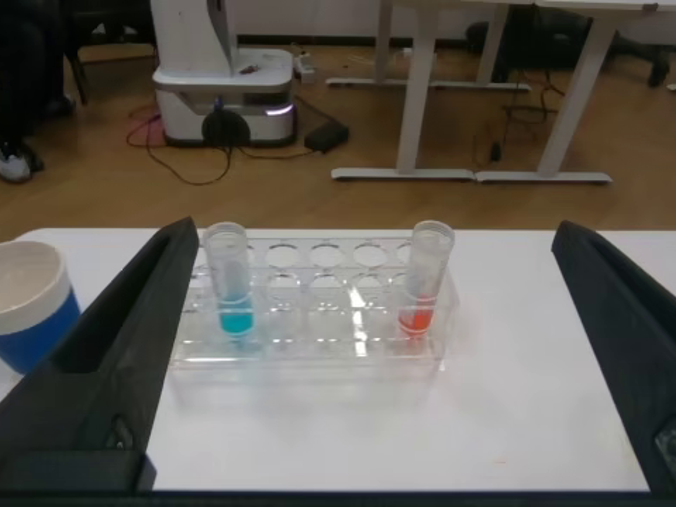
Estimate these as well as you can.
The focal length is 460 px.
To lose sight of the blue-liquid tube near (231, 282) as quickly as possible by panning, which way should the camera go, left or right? Right.
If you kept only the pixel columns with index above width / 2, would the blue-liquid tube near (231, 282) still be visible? No.
